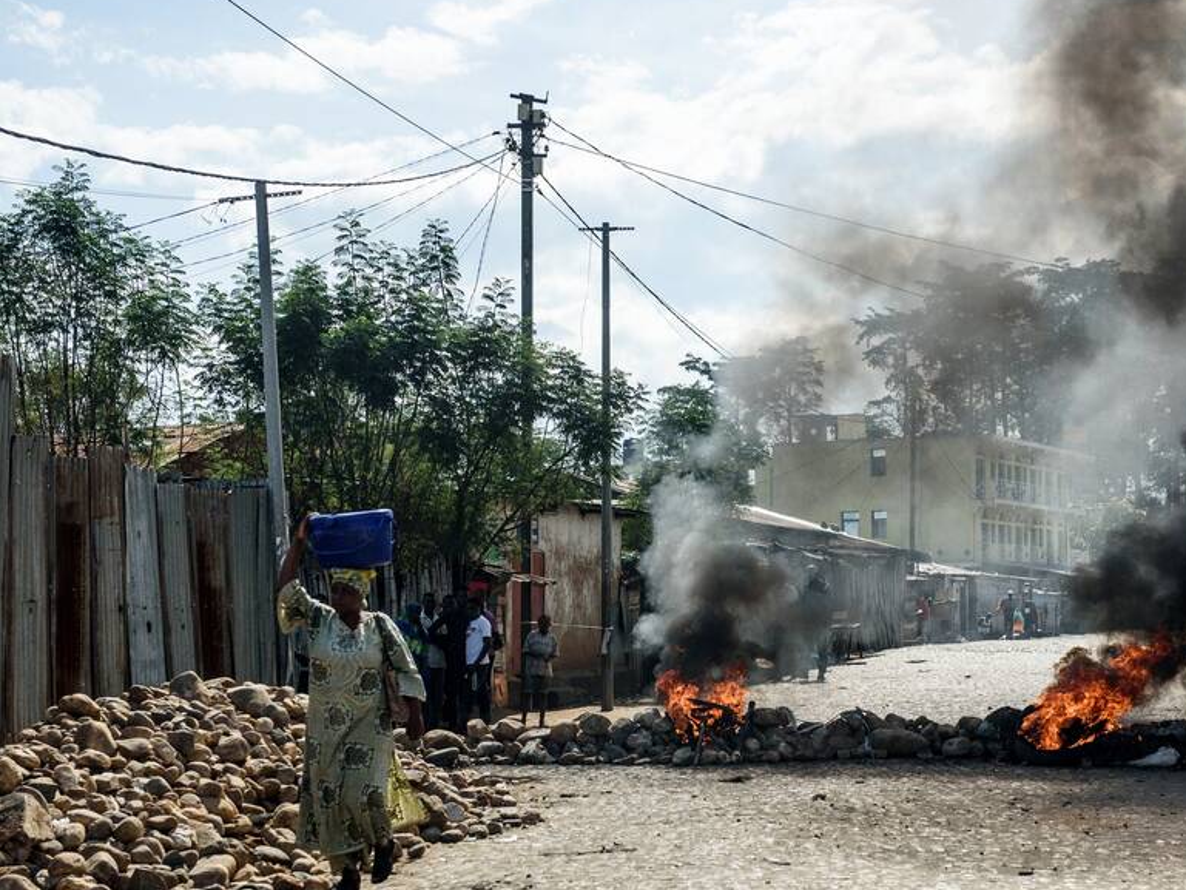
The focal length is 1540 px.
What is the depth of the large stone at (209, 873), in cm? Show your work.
Opposite edges: (187, 874), (237, 868)
Actual span ~ 26.8 cm
Span in the image = sqrt((237 - 187)**2 + (874 - 868)**2) = 50 px
Depth = focal length * actual span / span in the image = 1540 * 26.8 / 50 = 825.4 cm
